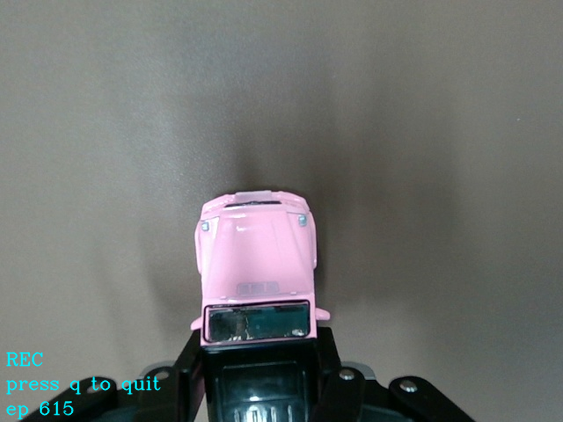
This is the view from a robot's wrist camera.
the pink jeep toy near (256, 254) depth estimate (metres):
0.134
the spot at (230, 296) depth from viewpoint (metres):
0.132
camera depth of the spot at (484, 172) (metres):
0.163
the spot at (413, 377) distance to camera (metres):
0.109
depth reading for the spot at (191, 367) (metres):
0.126
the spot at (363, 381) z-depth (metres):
0.113
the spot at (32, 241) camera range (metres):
0.159
